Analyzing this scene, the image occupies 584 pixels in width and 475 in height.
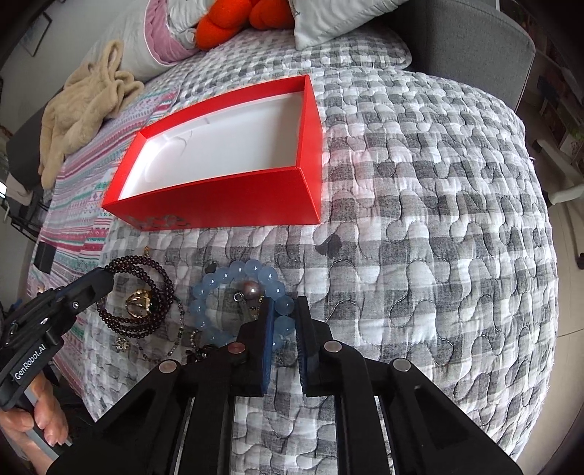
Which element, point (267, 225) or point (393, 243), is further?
point (267, 225)

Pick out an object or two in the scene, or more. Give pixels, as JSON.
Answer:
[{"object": "blue bracelet", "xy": [237, 292]}]

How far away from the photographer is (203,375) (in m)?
0.063

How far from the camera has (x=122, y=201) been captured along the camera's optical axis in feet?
0.449

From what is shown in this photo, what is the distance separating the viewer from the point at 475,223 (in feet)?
0.373

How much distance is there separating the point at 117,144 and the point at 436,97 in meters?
0.692

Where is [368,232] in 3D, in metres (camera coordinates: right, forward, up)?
(0.052, 0.134, 0.009)

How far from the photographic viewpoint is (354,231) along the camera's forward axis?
13.7cm

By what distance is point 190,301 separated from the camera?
15.5 cm

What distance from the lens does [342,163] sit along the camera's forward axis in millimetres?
159

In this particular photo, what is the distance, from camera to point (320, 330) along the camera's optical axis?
0.092 m

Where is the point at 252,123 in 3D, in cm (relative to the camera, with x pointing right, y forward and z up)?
(-2.4, 14.7, 9.1)

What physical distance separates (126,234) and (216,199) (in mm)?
162

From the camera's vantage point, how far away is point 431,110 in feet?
0.495

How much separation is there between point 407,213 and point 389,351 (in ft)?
0.284

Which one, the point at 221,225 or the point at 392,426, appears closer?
the point at 392,426

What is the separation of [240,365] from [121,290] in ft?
0.601

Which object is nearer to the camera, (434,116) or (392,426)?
(392,426)
